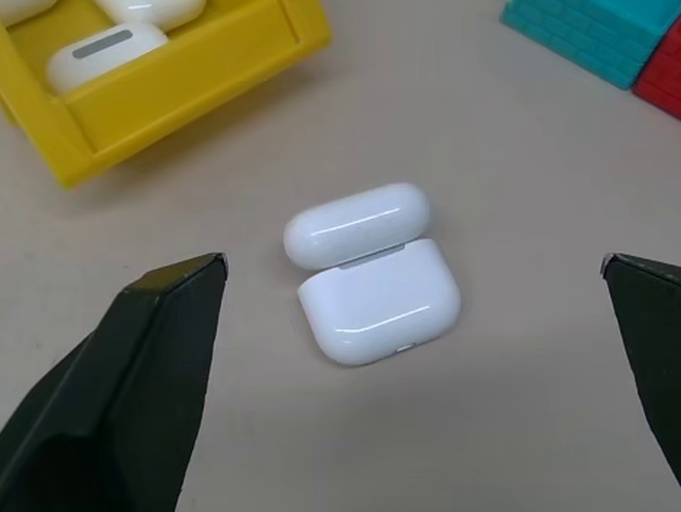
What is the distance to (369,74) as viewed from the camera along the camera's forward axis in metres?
0.25

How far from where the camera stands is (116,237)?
0.20m

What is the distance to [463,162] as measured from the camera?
230 millimetres

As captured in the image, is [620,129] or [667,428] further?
[620,129]

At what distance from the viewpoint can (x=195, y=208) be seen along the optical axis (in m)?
0.21

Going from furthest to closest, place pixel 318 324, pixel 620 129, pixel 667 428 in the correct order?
pixel 620 129
pixel 318 324
pixel 667 428

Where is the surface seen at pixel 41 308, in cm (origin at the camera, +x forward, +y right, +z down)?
(18.9, -9.8, 1.7)

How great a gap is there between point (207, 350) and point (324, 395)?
9.6 centimetres

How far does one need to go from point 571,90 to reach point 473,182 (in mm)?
79

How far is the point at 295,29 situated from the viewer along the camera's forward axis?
0.21 metres

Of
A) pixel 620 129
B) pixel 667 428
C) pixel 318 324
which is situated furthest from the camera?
pixel 620 129

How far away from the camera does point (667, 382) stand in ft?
0.27

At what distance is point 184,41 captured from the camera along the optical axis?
0.19m

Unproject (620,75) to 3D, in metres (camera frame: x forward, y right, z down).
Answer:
(0.256, 0.130, -0.084)

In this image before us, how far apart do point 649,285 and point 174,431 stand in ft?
0.24

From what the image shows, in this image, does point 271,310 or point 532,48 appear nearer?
point 271,310

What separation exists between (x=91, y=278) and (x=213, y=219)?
0.151 feet

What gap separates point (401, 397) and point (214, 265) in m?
0.10

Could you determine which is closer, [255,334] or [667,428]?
[667,428]

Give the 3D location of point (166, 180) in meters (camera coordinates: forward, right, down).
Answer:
(0.218, -0.066, -0.029)

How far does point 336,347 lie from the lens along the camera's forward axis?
0.580ft

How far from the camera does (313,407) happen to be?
178 mm

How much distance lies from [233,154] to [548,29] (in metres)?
0.16
